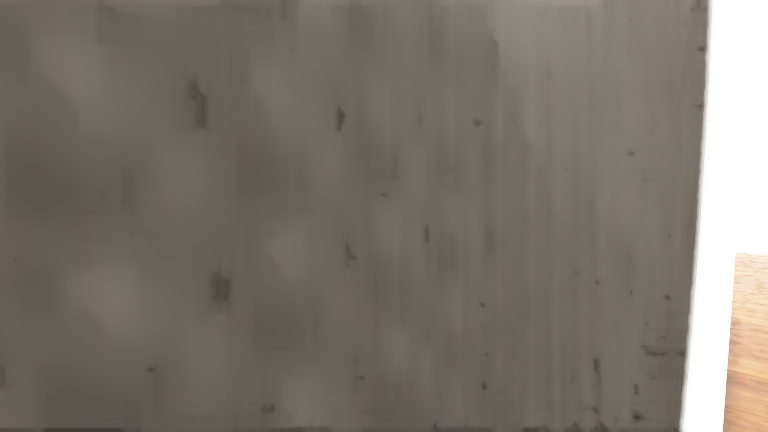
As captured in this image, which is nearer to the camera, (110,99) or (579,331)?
(110,99)

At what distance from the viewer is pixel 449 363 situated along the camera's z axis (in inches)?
6.28

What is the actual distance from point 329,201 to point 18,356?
6.6 cm

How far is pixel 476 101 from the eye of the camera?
0.164 metres

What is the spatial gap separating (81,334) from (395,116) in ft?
0.307

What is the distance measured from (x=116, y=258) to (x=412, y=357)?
0.319 feet

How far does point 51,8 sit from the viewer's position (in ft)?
0.208

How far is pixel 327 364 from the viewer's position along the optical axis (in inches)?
4.37

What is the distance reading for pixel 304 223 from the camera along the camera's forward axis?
0.336 feet

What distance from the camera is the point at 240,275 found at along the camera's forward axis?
0.090 meters

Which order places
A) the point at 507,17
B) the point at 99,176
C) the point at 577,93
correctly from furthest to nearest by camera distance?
the point at 577,93
the point at 507,17
the point at 99,176

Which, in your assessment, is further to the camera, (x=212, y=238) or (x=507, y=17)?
(x=507, y=17)

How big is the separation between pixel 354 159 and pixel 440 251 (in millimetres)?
54

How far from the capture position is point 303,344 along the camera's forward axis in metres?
0.104

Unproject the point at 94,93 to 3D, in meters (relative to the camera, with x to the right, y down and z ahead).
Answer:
(-0.047, -0.020, 0.068)

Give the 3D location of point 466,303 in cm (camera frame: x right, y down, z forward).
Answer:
(3.3, 3.5, 16.7)

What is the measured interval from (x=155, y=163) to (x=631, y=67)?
1.383 feet

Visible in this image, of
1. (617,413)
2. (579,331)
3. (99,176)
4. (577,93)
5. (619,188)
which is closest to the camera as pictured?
(99,176)

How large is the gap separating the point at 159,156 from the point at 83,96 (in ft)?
0.047

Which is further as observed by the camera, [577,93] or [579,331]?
[579,331]

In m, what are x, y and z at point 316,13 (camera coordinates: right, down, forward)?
(-0.016, -0.050, 0.102)

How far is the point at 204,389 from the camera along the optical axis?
3.35 inches

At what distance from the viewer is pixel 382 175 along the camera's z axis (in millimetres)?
124
